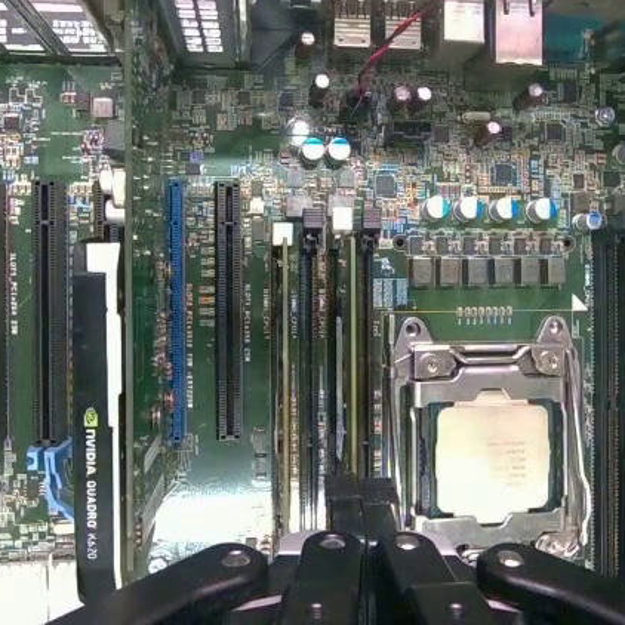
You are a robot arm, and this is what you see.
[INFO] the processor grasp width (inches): 1.7
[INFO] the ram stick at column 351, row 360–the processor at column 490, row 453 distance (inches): 2.4
